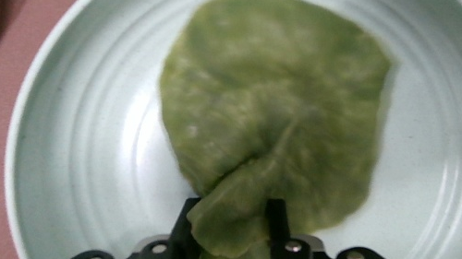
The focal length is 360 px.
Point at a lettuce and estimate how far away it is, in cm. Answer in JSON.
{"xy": [275, 103], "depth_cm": 14.2}
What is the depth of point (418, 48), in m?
0.147
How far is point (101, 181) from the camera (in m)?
0.151
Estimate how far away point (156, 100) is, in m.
0.147
